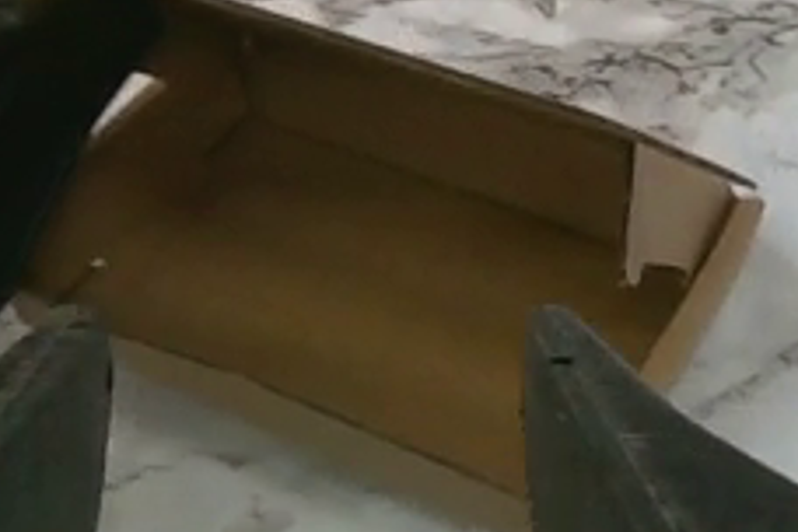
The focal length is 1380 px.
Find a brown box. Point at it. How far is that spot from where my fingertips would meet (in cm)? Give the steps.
Where the fingertips would meet: at (310, 347), depth ≈ 14.9 cm
Brown box: at (323, 229), depth ≈ 31.1 cm
Forward = object depth - fingertip depth = 31.1 - 14.9 = 16.2 cm
Right of the fingertips ≈ -0.4 cm
Down from the fingertips ≈ -0.5 cm
Total distance = √(forward² + right² + down²) = √(16.2² + (-0.4)² + (-0.5)²) = 16.2 cm
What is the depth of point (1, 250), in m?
0.272
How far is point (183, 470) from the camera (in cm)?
31.7
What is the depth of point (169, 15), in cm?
29.5
